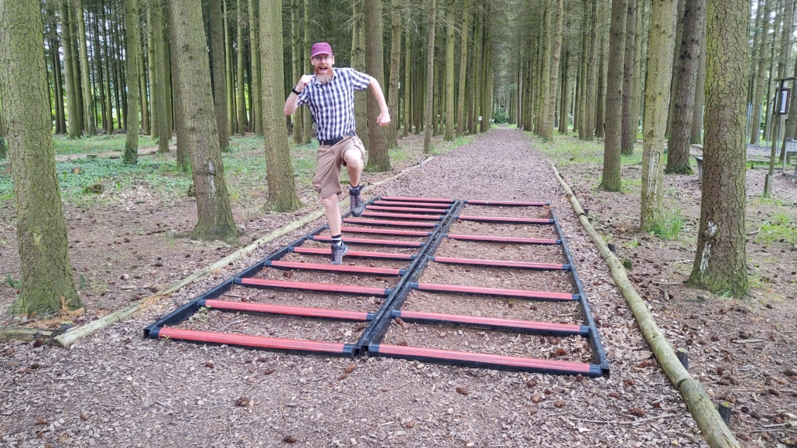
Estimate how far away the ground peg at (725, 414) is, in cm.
285.5
